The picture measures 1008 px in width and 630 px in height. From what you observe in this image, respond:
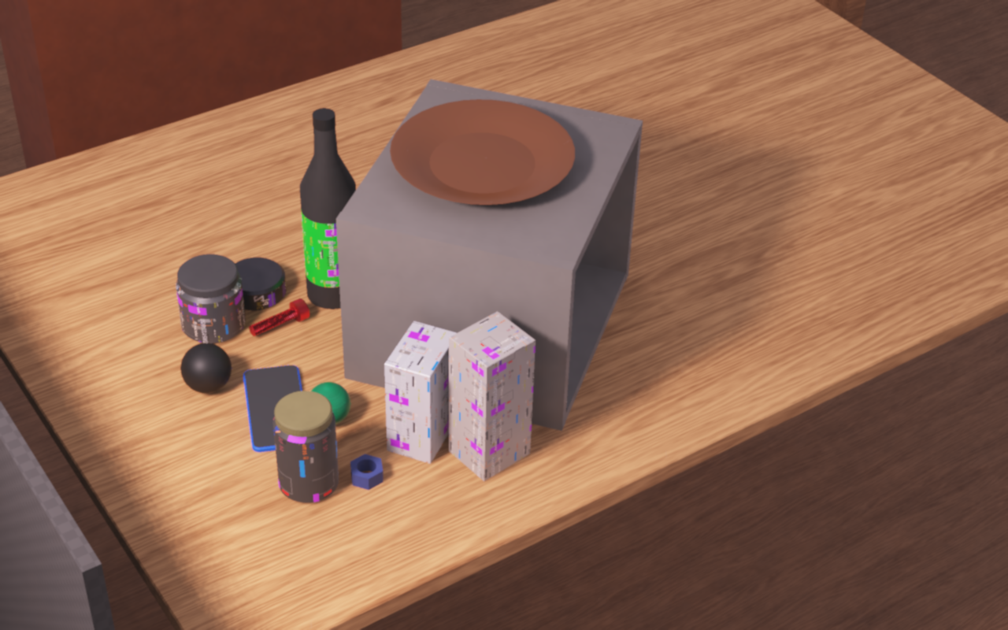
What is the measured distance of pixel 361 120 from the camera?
2.67 meters

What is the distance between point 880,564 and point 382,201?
1.45 metres

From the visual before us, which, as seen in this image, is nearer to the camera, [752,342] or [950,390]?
[752,342]

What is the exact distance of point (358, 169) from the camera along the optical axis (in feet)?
8.41

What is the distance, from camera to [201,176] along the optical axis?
2.54 m

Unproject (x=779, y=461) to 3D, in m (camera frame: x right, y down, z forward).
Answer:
(0.548, 0.291, 3.260)

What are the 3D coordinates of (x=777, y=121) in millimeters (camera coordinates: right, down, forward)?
(451, -319, 2697)

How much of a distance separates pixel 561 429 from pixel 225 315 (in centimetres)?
48.3

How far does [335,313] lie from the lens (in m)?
2.30

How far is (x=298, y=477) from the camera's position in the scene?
198.4cm

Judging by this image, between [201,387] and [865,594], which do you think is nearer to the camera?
[201,387]

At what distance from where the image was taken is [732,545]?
308.6 centimetres

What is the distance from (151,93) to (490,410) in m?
1.61

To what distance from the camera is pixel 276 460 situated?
6.559ft

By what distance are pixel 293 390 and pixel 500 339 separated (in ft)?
1.13

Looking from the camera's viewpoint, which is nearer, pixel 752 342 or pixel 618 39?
pixel 752 342

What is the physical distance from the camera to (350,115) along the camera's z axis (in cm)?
268.0

